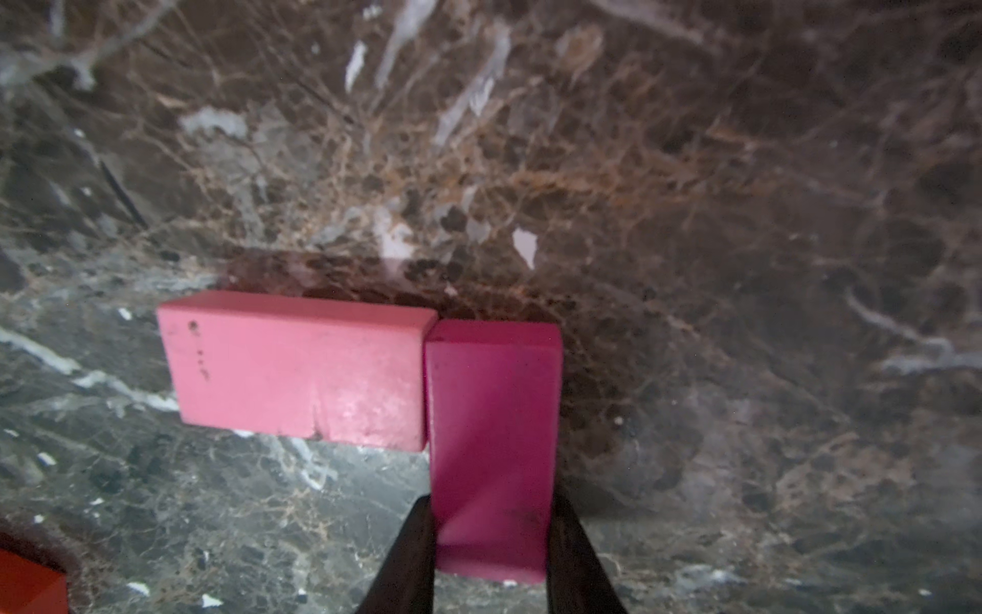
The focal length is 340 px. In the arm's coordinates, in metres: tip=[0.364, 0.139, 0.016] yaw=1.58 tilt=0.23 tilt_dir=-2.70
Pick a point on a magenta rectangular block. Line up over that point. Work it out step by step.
Magenta rectangular block: at (494, 405)
Spot straight below the gripper: (488, 512)
Gap right in the picture: about 0.002 m
Gap up in the picture: about 0.037 m
Picture right, in the arm's axes = (cos(yaw), sin(yaw)) = (cos(1.58), sin(1.58)) = (-0.009, 1.000)
Picture up, in the arm's axes = (-sin(yaw), cos(yaw)) = (-1.000, -0.009)
Move = gap right * picture right + gap up * picture up = 0.002 * (-0.009, 1.000) + 0.037 * (-1.000, -0.009) = (-0.037, 0.002) m
New position = tip + move = (0.364, 0.139) + (-0.037, 0.002) = (0.327, 0.141) m
Length of the move = sqrt((-0.037)^2 + 0.002^2) = 0.037 m
Lined up to begin with (within 0.02 m)? 0.037 >= 0.02, so no
